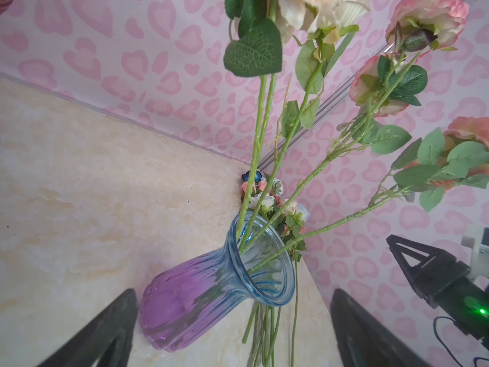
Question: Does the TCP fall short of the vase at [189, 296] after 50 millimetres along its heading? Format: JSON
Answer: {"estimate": true}

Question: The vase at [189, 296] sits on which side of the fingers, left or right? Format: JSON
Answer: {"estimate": "left"}

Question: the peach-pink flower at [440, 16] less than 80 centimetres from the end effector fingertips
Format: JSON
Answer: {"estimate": true}

